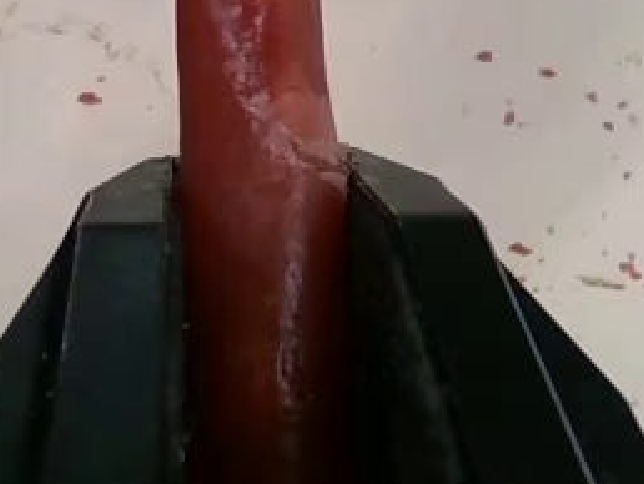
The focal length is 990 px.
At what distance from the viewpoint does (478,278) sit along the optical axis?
0.073 metres

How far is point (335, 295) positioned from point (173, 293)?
0.052 feet

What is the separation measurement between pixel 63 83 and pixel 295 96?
15.7cm

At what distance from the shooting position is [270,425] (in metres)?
0.080

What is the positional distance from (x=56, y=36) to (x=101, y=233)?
0.176m

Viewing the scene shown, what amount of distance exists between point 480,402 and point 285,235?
0.025 m

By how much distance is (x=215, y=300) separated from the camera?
83 mm

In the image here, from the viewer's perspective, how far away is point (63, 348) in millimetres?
66

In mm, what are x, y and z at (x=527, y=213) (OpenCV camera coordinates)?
(45, -7, 227)

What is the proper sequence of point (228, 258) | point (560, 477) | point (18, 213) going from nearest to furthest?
point (560, 477), point (228, 258), point (18, 213)

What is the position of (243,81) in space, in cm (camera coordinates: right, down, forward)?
(-0.7, -1.5, 8.8)

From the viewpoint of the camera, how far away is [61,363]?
65 mm

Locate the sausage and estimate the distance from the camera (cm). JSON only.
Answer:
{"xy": [260, 330], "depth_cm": 8.1}

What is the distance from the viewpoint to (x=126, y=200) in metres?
0.084

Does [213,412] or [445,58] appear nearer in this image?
[213,412]

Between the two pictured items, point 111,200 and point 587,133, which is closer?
point 111,200

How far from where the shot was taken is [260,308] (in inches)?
3.21

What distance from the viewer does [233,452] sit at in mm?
80
